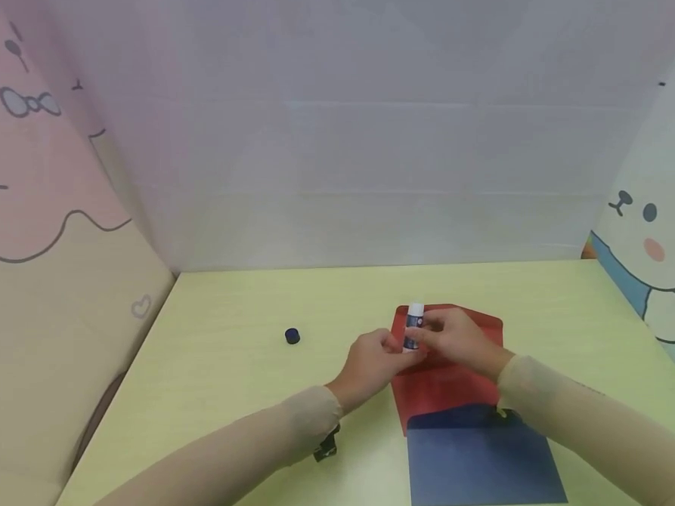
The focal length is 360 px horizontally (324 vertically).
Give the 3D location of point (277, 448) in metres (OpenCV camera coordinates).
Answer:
(-0.064, 0.239, 0.415)

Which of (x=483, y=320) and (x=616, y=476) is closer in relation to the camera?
(x=616, y=476)

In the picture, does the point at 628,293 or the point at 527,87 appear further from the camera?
the point at 628,293

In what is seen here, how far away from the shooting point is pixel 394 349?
548 mm

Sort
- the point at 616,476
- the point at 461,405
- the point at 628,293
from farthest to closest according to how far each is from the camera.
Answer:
the point at 628,293
the point at 461,405
the point at 616,476

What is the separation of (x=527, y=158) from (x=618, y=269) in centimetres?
34.6

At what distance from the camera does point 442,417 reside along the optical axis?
55.8 cm

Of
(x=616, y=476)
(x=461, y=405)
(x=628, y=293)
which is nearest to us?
(x=616, y=476)

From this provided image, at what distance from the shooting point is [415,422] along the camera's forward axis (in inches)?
22.29

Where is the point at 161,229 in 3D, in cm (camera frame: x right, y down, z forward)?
(-36.1, -5.4, 81.4)

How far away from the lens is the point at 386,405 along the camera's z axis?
594mm

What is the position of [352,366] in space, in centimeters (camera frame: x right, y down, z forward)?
(2.2, 17.3, 49.9)

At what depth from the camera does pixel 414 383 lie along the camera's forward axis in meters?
0.61

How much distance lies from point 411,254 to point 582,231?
15.89 inches

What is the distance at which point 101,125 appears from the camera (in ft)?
2.27

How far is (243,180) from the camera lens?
700 millimetres

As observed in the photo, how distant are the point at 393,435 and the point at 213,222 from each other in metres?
0.56

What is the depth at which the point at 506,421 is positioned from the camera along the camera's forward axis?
53.8 centimetres

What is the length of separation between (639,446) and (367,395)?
0.994ft

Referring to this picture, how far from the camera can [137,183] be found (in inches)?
29.54

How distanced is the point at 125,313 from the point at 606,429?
791 millimetres

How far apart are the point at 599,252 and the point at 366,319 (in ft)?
1.86
